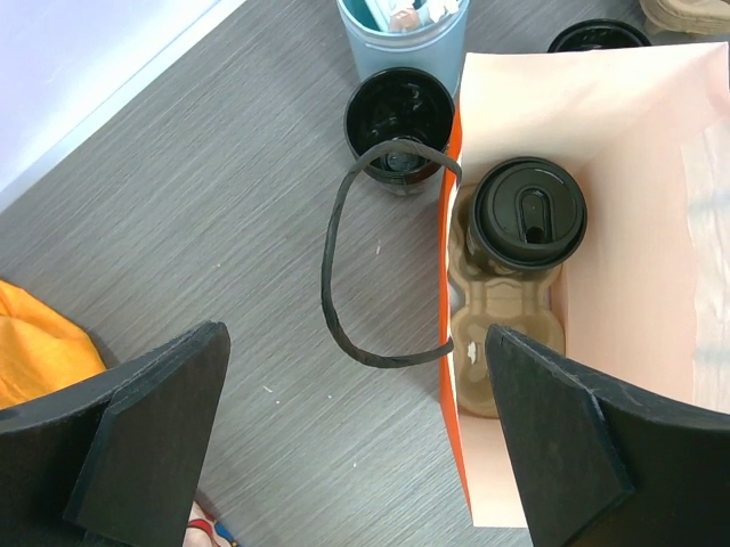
Input: Would you mind estimating how wide the black round cup at 528,215 is?
Output: ~86 mm.
Input: How far off is the black round cup at 528,215 from whoever took this picture?
Output: ~329 mm.
